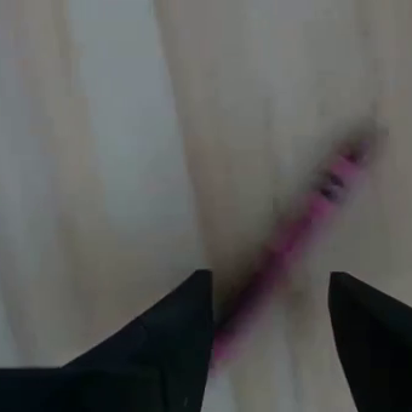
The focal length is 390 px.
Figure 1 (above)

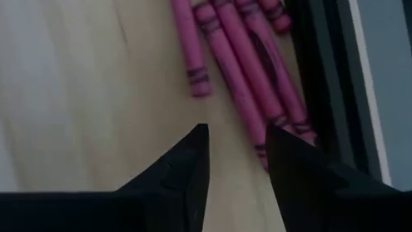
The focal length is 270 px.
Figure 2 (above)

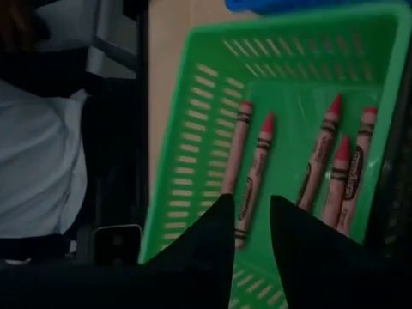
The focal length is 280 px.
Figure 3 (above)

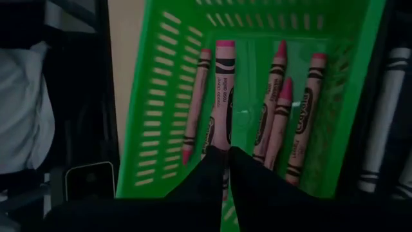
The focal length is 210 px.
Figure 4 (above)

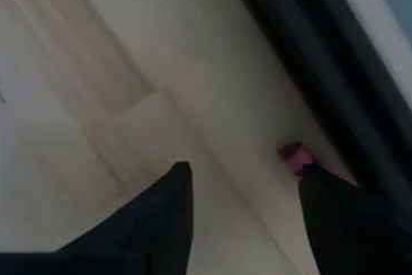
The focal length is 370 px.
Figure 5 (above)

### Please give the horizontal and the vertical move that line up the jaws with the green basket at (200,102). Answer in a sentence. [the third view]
Translate 2.8cm to the left and 2.6cm up.

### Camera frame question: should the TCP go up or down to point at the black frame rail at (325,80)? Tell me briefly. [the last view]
Direction: up.

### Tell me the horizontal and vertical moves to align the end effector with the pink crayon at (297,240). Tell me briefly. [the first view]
0.6cm to the right and 1.1cm up, roughly.

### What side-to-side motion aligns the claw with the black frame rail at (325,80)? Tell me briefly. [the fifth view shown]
Close to 2.2cm to the right.

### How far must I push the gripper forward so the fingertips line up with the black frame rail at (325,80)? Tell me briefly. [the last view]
0.8cm or so.

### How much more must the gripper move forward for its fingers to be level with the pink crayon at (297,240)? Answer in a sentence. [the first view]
The pink crayon at (297,240) is 0.7cm ahead.

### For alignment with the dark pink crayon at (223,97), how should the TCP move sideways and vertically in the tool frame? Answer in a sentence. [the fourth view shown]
Jog 0.4cm to the left and 3.1cm up.

